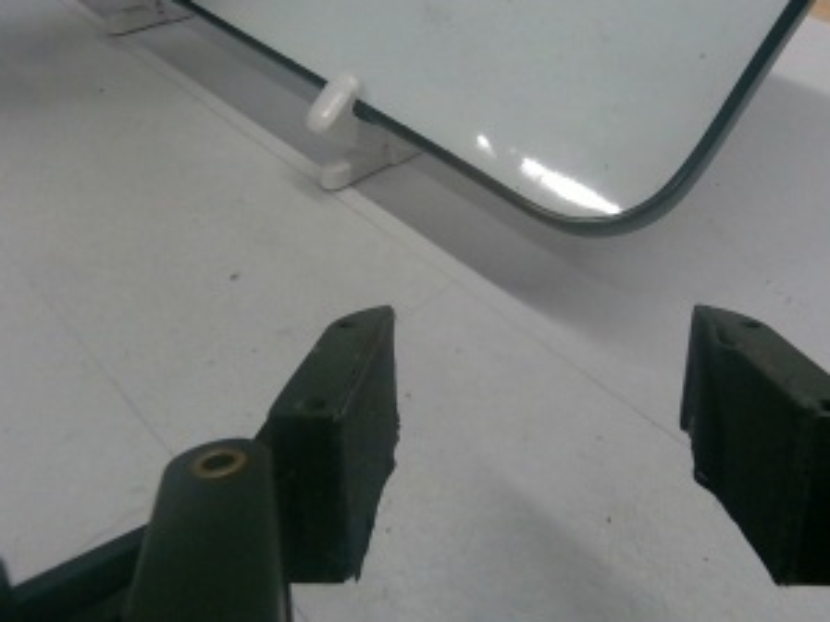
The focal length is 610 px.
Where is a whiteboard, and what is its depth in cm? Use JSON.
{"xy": [567, 90], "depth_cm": 17.3}
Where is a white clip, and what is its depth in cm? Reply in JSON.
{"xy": [376, 148], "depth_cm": 22.1}
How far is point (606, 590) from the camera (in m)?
0.135
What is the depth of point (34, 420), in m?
0.156
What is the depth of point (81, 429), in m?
0.155
